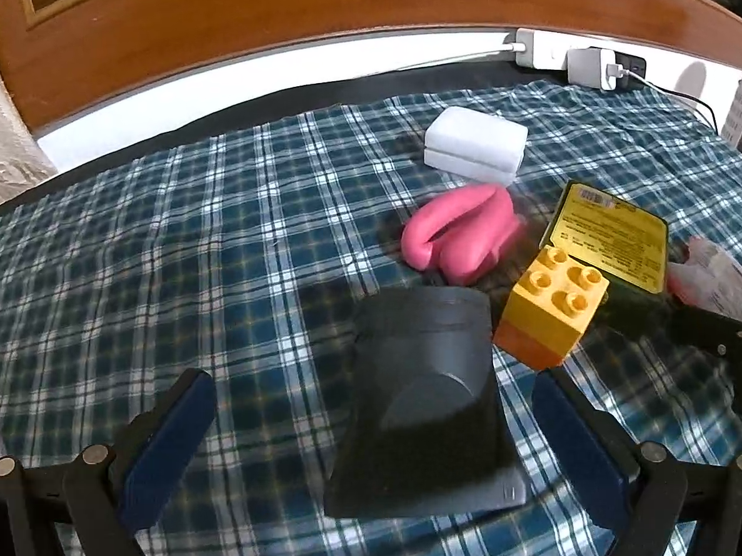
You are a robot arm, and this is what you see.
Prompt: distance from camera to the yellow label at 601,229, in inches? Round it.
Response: 6 in

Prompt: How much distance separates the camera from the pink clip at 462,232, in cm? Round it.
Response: 17 cm

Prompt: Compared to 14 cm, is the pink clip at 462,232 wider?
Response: no

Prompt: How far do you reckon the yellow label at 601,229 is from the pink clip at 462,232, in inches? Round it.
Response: 3 in

